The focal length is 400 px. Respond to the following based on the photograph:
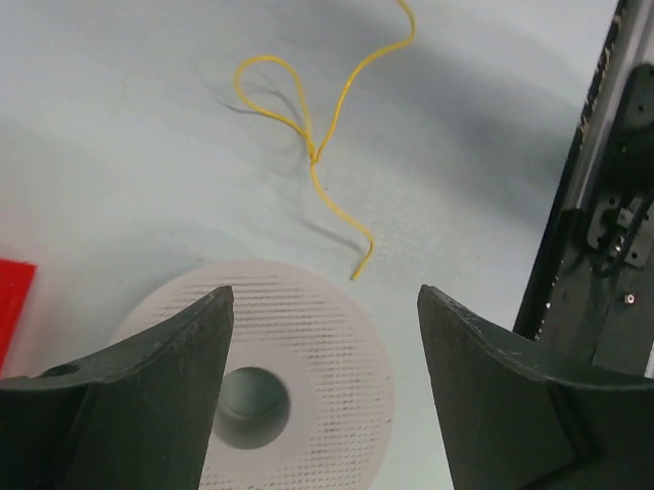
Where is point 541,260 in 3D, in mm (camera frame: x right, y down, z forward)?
(202, 12, 381)

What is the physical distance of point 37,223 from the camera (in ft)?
1.021

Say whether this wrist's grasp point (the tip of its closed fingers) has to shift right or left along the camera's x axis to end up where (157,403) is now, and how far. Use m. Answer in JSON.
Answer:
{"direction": "left", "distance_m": 0.035}

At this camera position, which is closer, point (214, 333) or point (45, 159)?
point (214, 333)

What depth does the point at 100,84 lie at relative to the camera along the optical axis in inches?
12.77

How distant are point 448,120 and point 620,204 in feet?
0.618

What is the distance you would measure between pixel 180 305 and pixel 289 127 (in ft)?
0.583

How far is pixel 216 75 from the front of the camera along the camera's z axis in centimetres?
33.9

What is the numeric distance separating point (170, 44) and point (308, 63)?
11.7 cm

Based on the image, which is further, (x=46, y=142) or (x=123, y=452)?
(x=46, y=142)

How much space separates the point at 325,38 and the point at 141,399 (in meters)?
0.355

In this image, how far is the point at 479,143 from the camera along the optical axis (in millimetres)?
375

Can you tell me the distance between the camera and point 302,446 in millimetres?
270

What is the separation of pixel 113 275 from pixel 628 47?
53.8cm

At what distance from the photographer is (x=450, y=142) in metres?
0.370

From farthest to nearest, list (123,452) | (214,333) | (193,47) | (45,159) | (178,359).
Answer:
(193,47) → (45,159) → (214,333) → (178,359) → (123,452)

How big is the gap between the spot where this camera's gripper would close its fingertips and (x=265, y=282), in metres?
0.131

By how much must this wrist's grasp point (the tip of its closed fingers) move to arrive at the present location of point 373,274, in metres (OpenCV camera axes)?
(0.040, 0.005, 0.202)

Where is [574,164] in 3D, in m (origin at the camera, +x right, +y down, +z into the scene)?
(0.242, -0.083, 0.391)

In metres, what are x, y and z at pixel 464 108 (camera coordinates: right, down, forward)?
(0.126, -0.131, 0.374)

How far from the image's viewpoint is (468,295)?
365 millimetres

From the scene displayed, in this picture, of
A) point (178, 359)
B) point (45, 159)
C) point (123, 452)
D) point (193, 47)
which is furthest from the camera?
point (193, 47)

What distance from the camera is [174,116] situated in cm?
33.2

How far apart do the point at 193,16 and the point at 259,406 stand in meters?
0.332

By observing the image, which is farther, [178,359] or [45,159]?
[45,159]

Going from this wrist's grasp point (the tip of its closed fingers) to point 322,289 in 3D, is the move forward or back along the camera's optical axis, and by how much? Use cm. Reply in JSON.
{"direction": "forward", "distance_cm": 13.0}

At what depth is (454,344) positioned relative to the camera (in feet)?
0.359
